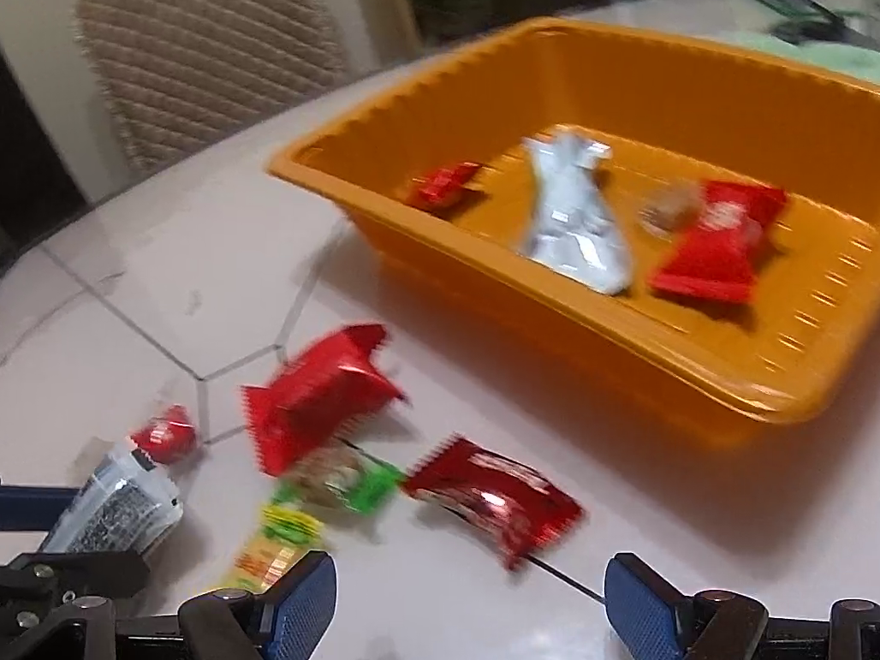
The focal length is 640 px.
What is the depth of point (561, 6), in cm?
123.3
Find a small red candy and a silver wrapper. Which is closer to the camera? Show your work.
Small red candy: at (506, 497), depth ≈ 20.5 cm
Silver wrapper: at (573, 234), depth ≈ 27.3 cm
Depths: 20.5 < 27.3
Answer: small red candy
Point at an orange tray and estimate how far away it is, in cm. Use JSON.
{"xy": [863, 157], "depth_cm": 24.7}
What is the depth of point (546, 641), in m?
0.186
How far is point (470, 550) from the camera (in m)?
0.212
